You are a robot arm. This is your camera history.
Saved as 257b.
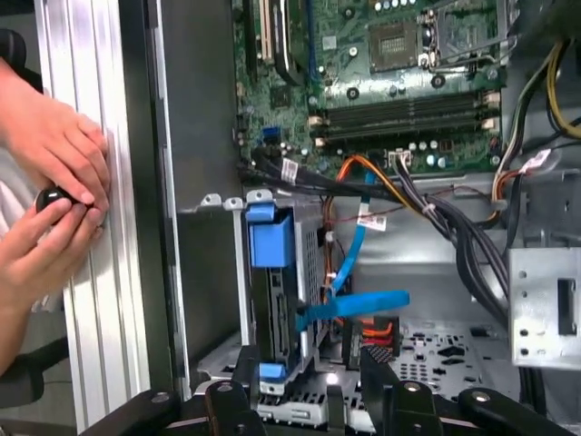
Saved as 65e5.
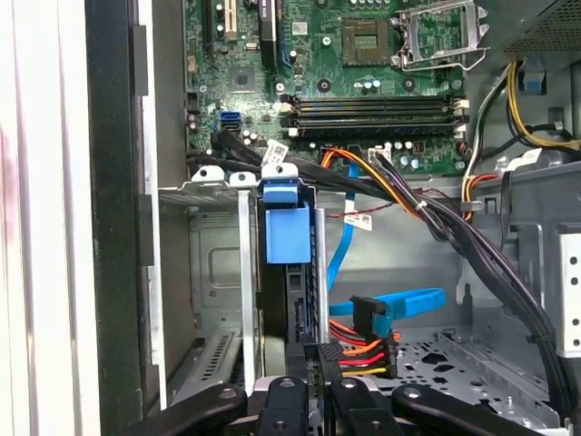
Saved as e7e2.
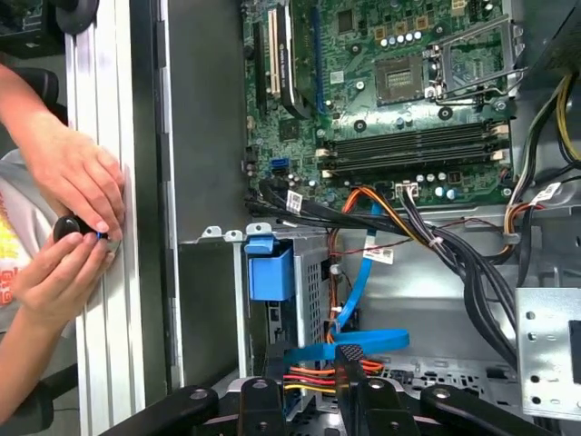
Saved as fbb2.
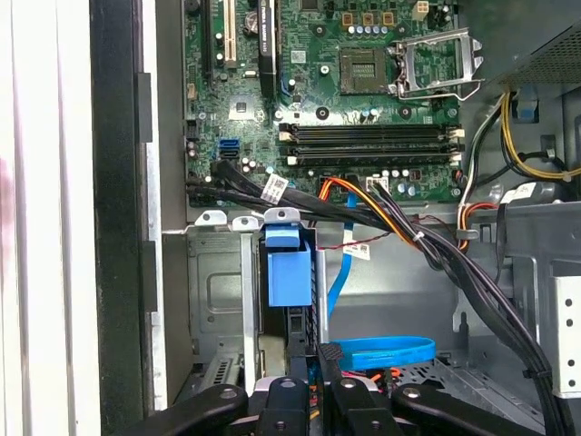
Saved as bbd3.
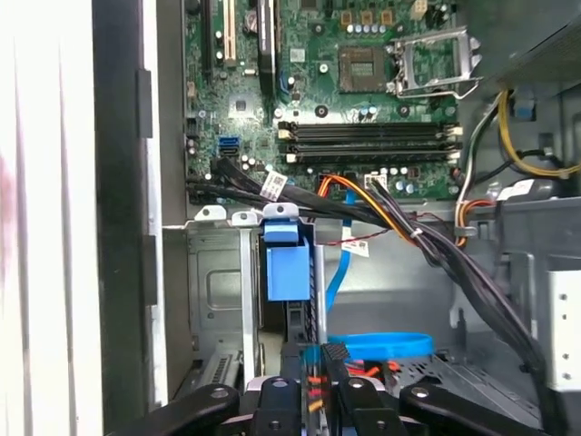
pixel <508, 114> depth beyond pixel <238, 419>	23.7 cm
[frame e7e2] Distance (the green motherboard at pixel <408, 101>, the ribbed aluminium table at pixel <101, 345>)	48.3 cm
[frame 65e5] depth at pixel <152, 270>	16.1 cm
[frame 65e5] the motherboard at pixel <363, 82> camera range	31.5 cm
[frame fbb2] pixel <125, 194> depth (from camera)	15.5 cm
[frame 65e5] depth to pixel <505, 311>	27.9 cm
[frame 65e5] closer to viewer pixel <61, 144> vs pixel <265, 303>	pixel <265, 303>
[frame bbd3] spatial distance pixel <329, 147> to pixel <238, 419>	24.6 cm
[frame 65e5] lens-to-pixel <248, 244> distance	17.4 cm
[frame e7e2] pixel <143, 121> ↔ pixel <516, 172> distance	29.3 cm
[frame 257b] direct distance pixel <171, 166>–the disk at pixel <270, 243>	8.1 cm
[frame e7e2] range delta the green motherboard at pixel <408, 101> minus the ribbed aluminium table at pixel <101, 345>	-15.9 cm
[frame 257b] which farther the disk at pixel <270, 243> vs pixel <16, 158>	pixel <16, 158>
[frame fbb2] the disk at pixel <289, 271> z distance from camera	17.4 cm
